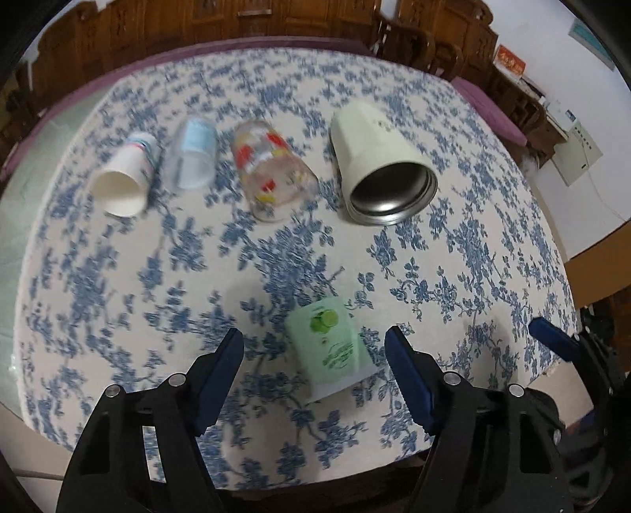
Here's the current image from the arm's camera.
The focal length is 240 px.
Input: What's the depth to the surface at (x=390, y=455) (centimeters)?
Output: Close to 16.6 cm.
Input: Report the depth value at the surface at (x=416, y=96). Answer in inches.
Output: It's roughly 16.0 in from the lens.
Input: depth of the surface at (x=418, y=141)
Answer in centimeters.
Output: Estimated at 32.8 cm.
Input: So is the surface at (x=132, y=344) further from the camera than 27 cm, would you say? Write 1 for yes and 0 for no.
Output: 0
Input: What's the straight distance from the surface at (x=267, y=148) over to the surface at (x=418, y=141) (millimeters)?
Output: It's about 267 mm.
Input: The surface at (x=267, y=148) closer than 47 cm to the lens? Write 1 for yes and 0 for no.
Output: 1
